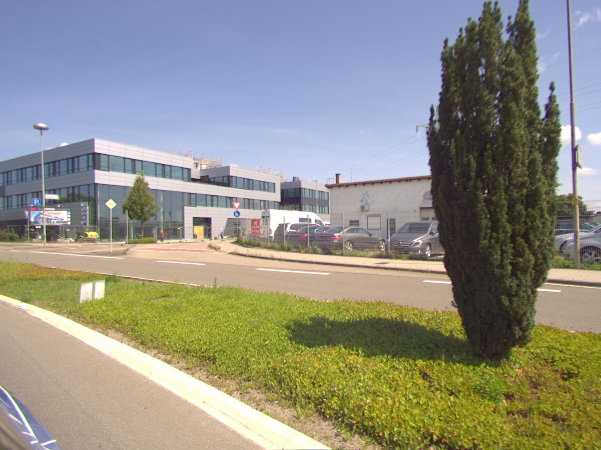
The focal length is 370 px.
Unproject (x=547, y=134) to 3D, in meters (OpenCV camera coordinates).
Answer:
(2.12, -0.76, 3.14)

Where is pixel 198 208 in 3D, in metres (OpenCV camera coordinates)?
(-19.07, -3.07, 71.34)

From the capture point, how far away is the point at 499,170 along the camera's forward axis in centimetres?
311

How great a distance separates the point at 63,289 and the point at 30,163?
6902 cm

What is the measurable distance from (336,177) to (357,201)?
3.76m

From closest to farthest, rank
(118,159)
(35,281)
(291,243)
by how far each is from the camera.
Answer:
(35,281) < (291,243) < (118,159)

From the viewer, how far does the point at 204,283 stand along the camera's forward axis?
34.5 feet

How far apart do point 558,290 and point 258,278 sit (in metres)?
7.67

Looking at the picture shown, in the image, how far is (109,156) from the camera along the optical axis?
186 ft

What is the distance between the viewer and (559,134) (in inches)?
124

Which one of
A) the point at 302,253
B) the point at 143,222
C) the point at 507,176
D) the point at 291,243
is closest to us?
the point at 507,176

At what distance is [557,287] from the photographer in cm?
831

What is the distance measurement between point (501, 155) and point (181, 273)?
1151 cm

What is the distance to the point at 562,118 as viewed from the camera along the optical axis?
307 cm

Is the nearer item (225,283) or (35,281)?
(225,283)

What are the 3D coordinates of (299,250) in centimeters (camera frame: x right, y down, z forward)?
(-4, 129, 1971)

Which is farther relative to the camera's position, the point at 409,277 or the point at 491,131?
the point at 409,277

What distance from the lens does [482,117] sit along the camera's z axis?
3605 mm

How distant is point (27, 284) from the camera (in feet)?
35.0

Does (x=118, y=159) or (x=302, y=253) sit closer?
(x=302, y=253)

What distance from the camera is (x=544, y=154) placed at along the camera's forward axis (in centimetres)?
307

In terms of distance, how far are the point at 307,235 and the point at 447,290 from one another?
11.2 metres

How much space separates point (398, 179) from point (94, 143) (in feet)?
144
